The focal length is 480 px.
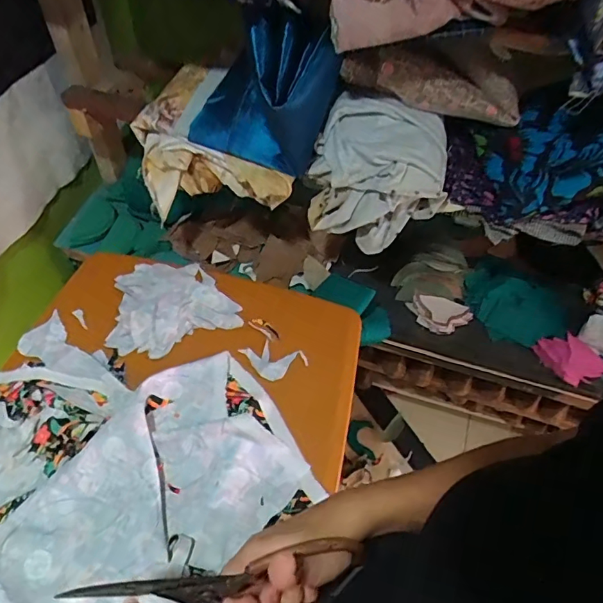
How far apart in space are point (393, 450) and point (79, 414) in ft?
3.133

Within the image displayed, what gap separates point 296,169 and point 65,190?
1.952 ft

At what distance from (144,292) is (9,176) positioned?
0.359m

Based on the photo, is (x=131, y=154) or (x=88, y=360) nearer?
(x=88, y=360)

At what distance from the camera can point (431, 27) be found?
53.4cm

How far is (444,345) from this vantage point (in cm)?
84.9

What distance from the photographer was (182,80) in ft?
2.451

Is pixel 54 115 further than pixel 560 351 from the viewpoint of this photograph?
Yes

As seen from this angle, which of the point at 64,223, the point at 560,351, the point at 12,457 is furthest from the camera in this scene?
the point at 64,223

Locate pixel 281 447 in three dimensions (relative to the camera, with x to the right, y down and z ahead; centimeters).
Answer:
(-2.5, 18.5, 60.4)

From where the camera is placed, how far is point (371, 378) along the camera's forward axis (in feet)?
4.080

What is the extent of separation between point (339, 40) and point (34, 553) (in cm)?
65.9

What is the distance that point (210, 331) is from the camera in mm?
720

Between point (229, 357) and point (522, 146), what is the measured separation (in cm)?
51.1

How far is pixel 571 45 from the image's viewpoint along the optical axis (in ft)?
1.705

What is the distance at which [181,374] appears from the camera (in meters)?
0.660

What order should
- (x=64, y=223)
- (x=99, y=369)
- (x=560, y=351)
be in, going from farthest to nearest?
(x=64, y=223), (x=560, y=351), (x=99, y=369)

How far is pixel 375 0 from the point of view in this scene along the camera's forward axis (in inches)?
20.70

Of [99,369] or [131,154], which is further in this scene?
[131,154]

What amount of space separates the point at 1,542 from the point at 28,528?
0.086ft

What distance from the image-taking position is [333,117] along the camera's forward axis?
0.673 meters

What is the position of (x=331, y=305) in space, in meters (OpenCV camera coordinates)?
(0.047, 0.007, 0.750)

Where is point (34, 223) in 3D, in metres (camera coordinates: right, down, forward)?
(-0.536, -0.157, 0.956)
